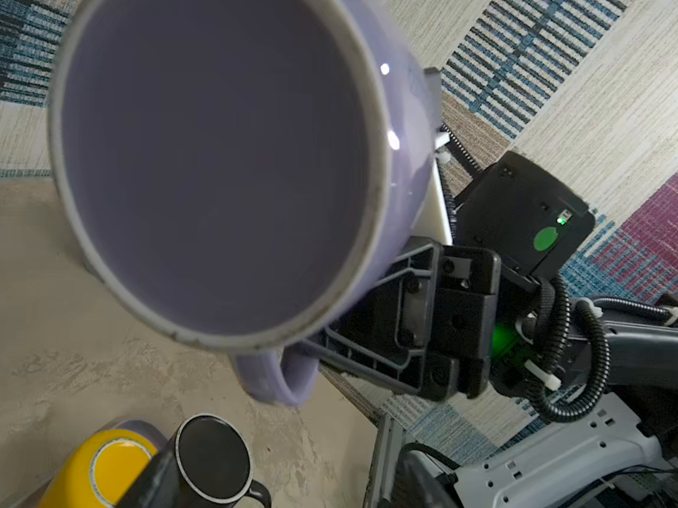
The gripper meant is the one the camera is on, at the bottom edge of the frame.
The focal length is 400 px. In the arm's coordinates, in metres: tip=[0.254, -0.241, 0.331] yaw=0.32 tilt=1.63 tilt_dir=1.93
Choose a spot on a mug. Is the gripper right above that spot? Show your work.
Mug: pixel (210, 450)
Going straight down, the gripper lands: below the image
Offset right in the image ≈ 0.058 m
Offset up in the image ≈ 0.201 m
Image right, in the arm's axes = (cos(yaw), sin(yaw)) = (cos(0.32), sin(0.32)) = (0.949, 0.315)
Image up, in the arm's axes = (-sin(yaw), cos(yaw)) = (-0.315, 0.949)
Move = offset right × image right + offset up × image up = 0.058 × (0.949, 0.315) + 0.201 × (-0.315, 0.949) = (-0.008, 0.209) m
New position = tip + move = (0.254, -0.241) + (-0.008, 0.209) = (0.246, -0.032) m
Length of the move = √((-0.008)² + 0.209²) = 0.209 m
Lined up (within 0.02 m)? 0.209 ≥ 0.02, so no
